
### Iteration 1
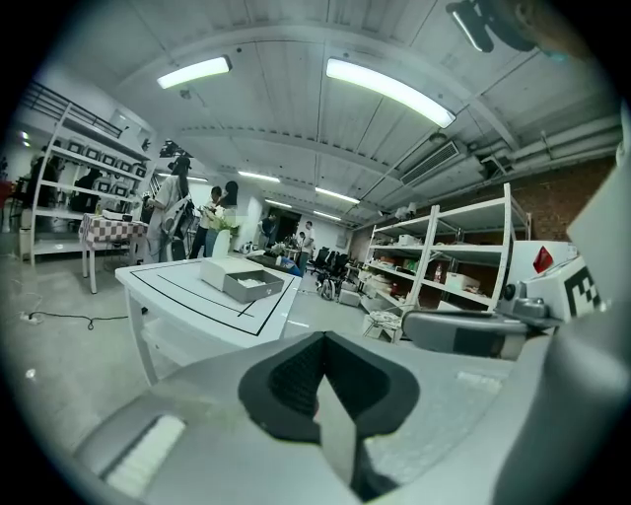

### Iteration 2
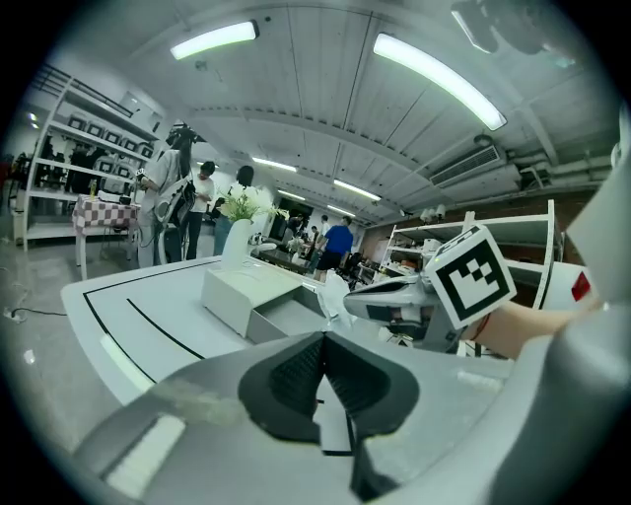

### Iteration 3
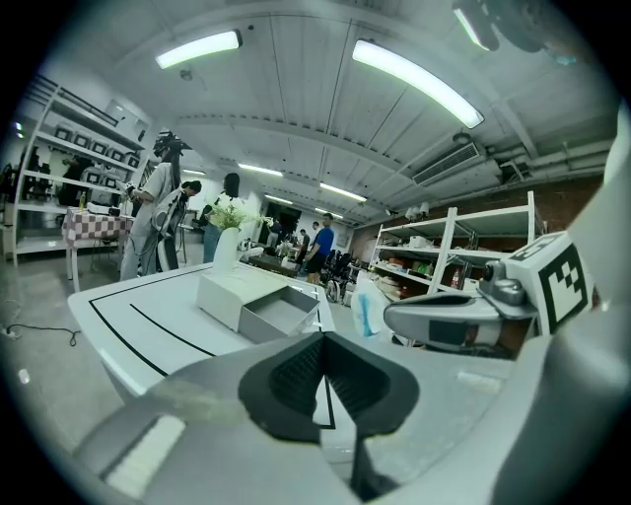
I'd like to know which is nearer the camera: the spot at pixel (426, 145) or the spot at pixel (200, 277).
the spot at pixel (200, 277)
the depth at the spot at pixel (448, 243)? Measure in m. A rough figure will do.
1.4 metres
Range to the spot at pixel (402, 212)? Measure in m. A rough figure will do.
3.4 metres
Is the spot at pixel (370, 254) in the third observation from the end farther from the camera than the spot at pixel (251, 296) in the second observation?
yes
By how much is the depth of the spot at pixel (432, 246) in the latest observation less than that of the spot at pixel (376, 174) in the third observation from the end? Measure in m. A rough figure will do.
0.7 metres
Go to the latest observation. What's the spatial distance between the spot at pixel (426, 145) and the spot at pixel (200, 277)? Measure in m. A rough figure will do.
2.6 metres
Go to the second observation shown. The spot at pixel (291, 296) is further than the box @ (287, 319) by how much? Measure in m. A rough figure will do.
0.1 metres
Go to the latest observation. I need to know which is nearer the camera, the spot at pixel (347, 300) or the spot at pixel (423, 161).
the spot at pixel (423, 161)
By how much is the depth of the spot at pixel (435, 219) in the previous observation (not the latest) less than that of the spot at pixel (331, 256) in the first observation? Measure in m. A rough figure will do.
2.3 metres
